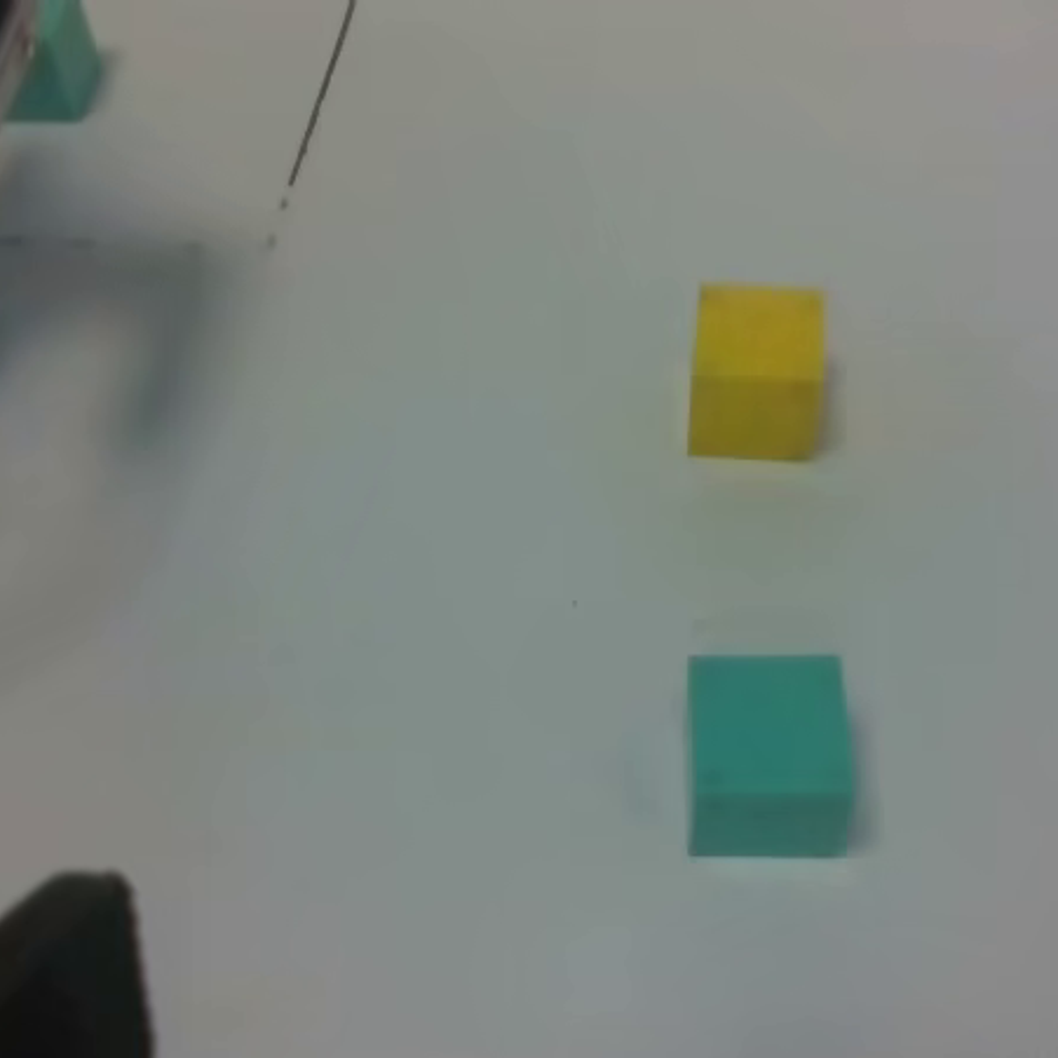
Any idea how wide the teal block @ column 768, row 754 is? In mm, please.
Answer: roughly 42 mm
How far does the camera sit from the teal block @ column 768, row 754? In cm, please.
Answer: roughly 35.9 cm
